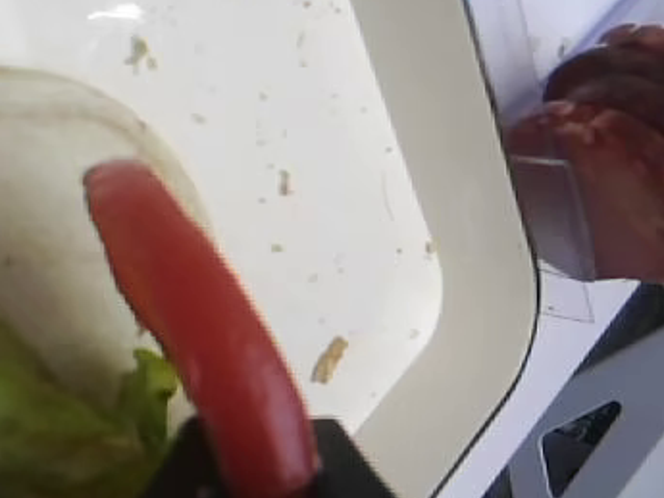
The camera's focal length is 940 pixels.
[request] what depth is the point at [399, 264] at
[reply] roughly 24.8 cm
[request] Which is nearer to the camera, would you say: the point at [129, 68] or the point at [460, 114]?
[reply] the point at [129, 68]
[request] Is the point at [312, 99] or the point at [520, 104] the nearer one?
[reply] the point at [312, 99]
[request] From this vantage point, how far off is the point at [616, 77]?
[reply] roughly 24.1 cm
